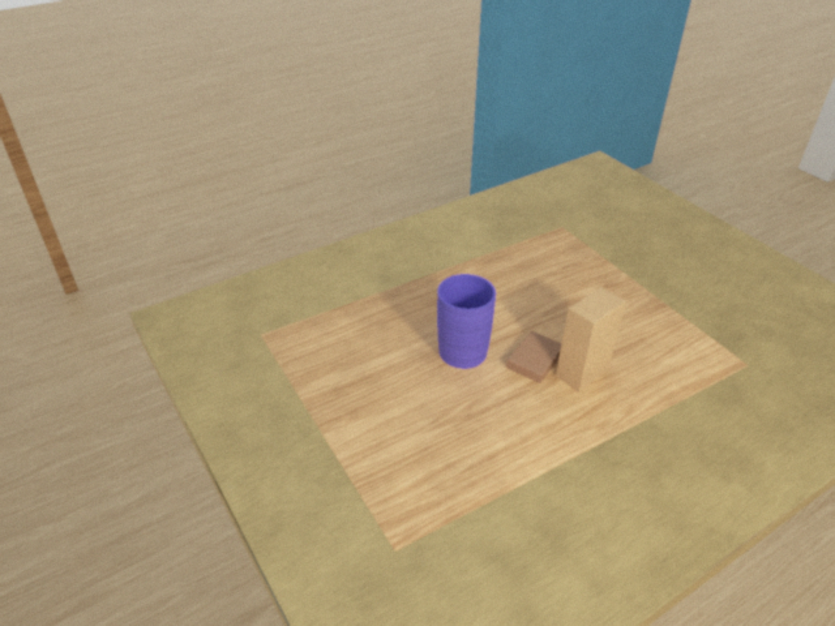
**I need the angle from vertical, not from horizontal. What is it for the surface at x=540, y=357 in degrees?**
90 deg

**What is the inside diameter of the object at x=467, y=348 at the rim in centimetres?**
6 centimeters

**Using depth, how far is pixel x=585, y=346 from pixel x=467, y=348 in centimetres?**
14 centimeters

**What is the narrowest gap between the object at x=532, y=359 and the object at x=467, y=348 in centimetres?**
3 centimeters

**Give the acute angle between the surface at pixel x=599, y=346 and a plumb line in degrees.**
0 deg

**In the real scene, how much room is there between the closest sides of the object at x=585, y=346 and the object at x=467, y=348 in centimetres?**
9 centimeters

